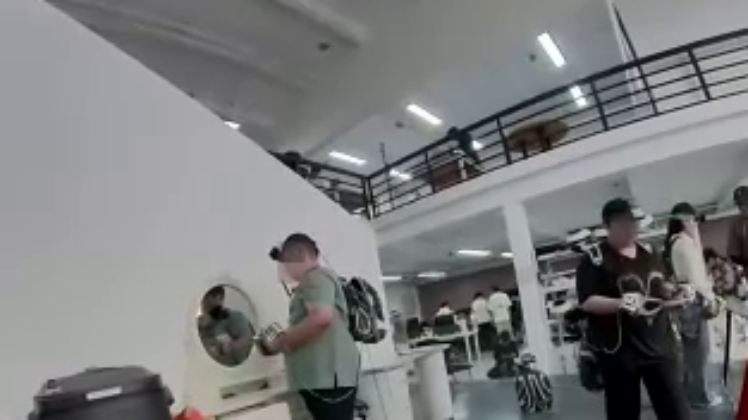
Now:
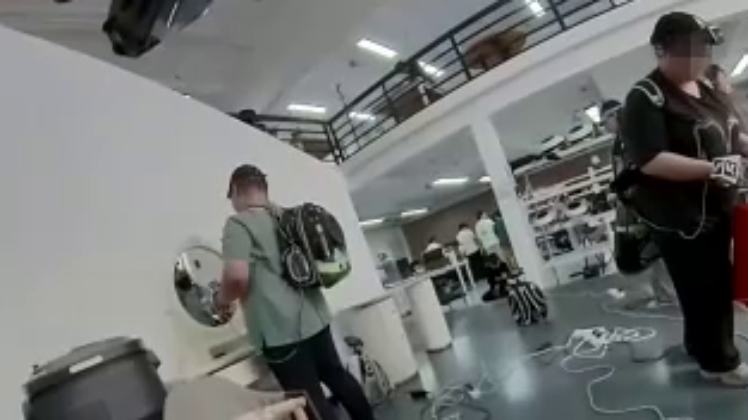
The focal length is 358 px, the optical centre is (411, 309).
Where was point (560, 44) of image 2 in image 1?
[600, 143]
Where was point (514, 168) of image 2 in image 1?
[539, 254]
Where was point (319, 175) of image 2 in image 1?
[351, 230]
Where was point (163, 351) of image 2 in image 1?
[177, 389]
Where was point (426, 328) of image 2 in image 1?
[431, 399]
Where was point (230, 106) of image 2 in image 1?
[276, 145]
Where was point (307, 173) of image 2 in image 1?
[341, 228]
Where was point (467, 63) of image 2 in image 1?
[509, 146]
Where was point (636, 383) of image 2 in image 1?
out of view
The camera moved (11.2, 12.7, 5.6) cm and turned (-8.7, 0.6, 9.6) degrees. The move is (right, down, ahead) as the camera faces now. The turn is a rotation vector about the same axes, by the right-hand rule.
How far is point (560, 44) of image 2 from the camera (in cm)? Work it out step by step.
In image 1: (600, 143)
Lens distortion: too large to triangulate
Depth ≈ 319.7 cm
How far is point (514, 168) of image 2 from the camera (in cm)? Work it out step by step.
In image 1: (539, 254)
Lens distortion: too large to triangulate
Depth ≈ 418.7 cm
